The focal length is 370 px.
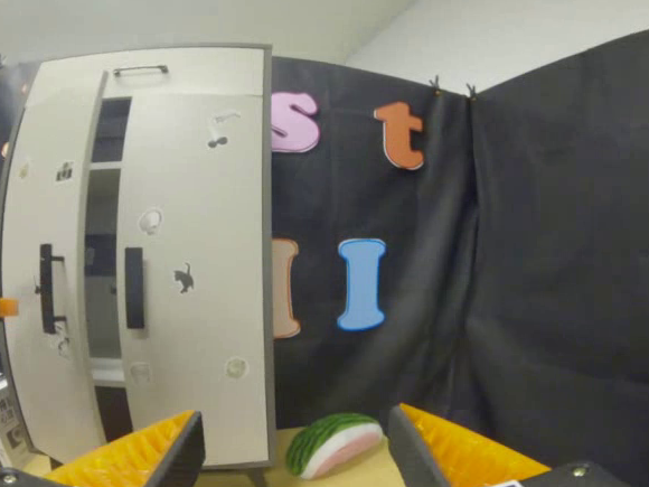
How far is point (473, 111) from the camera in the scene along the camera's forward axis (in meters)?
1.317

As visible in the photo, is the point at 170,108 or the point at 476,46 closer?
the point at 170,108

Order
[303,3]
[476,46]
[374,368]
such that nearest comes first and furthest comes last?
1. [374,368]
2. [476,46]
3. [303,3]

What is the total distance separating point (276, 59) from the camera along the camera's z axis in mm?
1101

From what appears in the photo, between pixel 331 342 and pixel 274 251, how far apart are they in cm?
36.3

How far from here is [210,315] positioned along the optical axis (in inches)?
23.61

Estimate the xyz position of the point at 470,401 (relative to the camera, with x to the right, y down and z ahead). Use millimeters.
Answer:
(562, 652, 1139)

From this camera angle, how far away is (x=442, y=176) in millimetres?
1241

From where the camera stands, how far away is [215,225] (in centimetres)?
61.8

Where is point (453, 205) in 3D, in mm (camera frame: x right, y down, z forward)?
(466, -158, 1224)

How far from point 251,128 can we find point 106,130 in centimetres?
41.0

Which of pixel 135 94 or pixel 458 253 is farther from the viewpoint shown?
pixel 458 253

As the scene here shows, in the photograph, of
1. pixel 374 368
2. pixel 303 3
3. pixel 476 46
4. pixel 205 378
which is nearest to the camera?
pixel 205 378

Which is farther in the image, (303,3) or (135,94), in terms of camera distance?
(303,3)

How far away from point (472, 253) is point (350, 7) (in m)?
2.014

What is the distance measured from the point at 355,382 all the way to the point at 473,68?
1.574m

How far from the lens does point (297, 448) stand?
764mm

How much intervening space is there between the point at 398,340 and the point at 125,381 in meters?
0.859

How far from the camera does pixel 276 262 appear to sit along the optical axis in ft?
3.362

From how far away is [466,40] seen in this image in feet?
4.617

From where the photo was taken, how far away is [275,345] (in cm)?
101.1

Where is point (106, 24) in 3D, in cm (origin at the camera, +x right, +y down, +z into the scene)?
(-142.6, -177.0, 167.6)

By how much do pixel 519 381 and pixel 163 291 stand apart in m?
1.102
